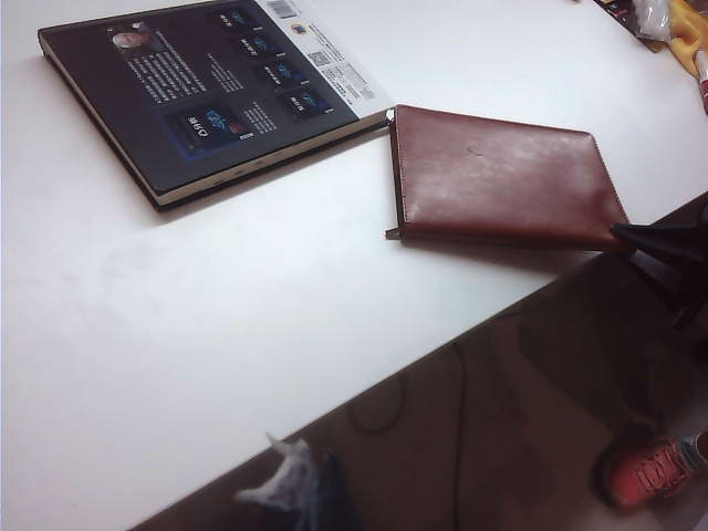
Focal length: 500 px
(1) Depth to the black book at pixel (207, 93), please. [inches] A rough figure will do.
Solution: roughly 16 inches
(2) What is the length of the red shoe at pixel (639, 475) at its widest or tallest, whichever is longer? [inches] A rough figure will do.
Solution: roughly 8 inches
